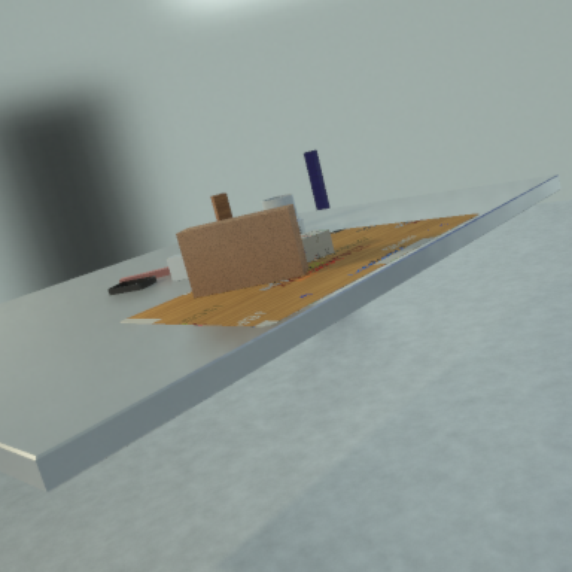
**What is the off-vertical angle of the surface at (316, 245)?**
1°

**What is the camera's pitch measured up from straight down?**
78°

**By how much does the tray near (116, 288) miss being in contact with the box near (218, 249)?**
18.7 centimetres

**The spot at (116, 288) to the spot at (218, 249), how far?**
30.2 centimetres

